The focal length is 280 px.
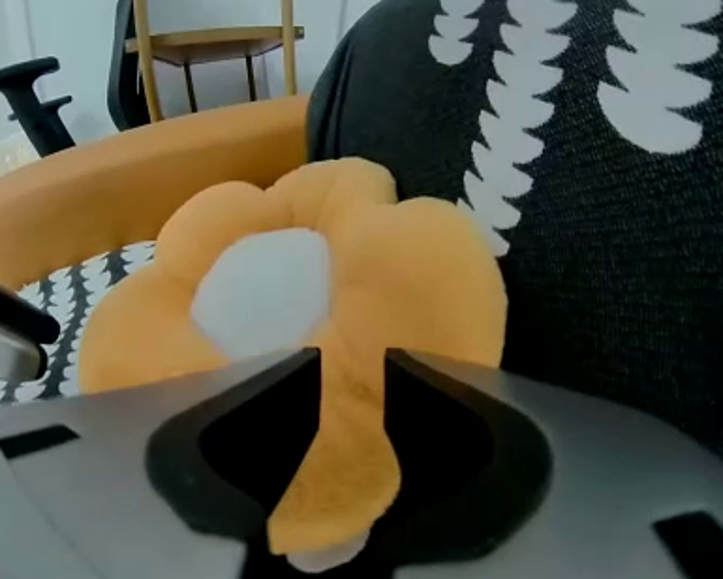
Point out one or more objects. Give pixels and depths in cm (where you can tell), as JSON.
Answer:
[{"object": "flower pillow", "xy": [333, 380]}, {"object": "wooden chair", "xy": [209, 21], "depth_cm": 62.5}]

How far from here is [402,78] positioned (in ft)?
0.580

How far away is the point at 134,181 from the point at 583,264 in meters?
0.392

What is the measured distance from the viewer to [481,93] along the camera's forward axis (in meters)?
0.127

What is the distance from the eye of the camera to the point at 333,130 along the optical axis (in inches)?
10.45

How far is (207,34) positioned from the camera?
0.992 ft

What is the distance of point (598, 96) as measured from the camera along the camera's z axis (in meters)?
0.080

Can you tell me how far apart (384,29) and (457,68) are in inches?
4.36

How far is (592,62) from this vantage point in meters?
0.075

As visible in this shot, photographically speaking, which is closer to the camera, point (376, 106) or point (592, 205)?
point (592, 205)

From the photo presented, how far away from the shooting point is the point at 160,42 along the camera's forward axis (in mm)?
262

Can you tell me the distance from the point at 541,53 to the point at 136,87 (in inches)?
31.89

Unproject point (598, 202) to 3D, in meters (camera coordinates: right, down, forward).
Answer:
(0.099, -0.030, 0.094)

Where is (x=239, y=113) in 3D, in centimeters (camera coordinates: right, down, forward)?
(-14.1, -19.3, 26.2)

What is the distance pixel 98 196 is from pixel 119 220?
38 mm

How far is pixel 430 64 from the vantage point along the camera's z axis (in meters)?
0.151

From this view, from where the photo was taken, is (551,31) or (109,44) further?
(109,44)

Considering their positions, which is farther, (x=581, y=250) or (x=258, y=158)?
(x=258, y=158)
